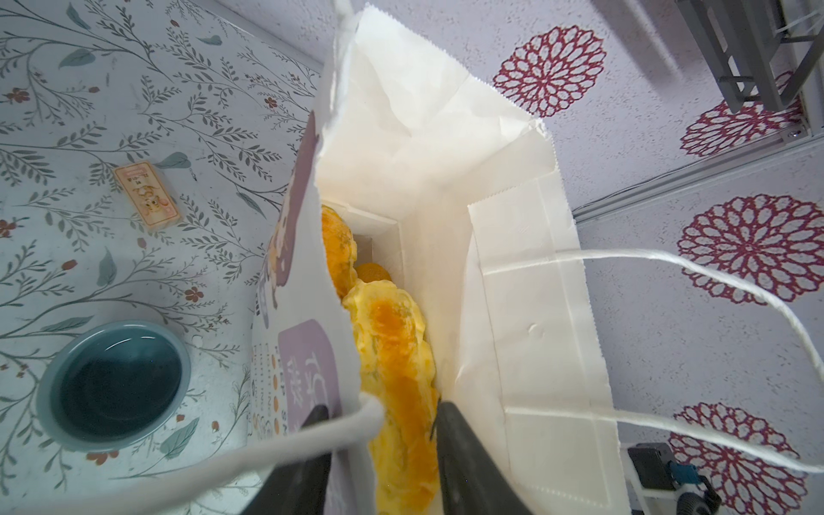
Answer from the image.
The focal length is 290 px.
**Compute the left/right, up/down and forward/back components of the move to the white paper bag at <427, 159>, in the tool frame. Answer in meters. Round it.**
0.03 m to the right, then 0.06 m up, then 0.12 m forward

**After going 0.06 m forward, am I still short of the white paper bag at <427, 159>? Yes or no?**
yes

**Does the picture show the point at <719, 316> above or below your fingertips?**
above

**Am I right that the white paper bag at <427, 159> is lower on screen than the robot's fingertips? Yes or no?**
no

